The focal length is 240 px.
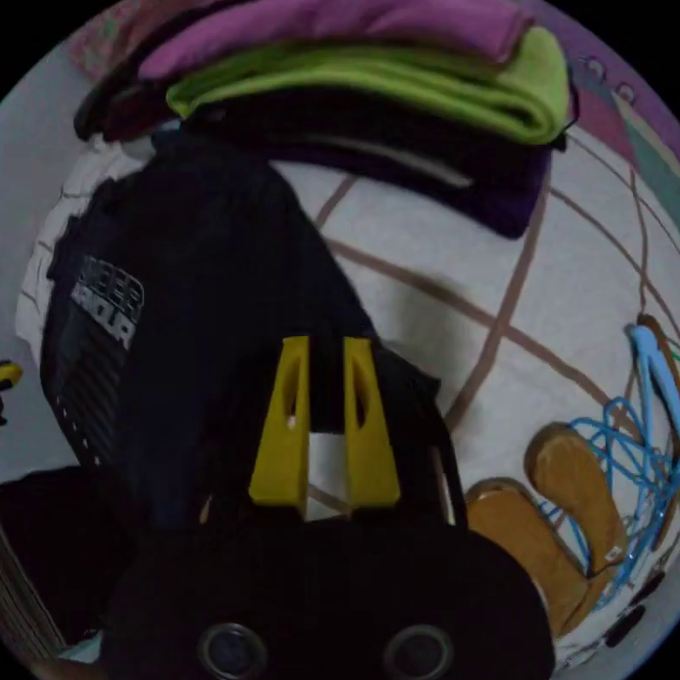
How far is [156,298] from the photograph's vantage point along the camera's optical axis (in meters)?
0.29

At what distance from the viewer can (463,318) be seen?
0.768 feet

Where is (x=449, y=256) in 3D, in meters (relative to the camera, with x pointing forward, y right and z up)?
(0.248, 0.122, 0.095)

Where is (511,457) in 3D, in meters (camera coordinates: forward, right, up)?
(0.201, 0.187, -0.119)

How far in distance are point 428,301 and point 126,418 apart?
1.561 ft

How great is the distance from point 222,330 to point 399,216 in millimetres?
263

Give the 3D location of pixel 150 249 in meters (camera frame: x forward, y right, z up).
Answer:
(0.308, -0.305, 0.160)

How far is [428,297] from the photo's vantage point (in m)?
0.24

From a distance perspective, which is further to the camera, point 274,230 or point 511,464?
point 274,230

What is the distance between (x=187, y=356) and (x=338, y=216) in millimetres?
258

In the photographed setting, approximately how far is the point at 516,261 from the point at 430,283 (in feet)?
0.38

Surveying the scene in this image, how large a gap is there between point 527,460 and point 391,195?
34.3 cm

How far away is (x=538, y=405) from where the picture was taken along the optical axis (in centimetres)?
20.4

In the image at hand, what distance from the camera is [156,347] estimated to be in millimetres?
284

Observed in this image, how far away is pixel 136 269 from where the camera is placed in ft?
1.02

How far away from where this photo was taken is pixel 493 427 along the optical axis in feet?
0.69

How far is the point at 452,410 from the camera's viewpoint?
8.68 inches

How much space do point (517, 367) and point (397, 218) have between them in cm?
21.3

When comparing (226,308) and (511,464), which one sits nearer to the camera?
(511,464)

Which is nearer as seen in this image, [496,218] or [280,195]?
[496,218]

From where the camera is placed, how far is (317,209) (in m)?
0.28
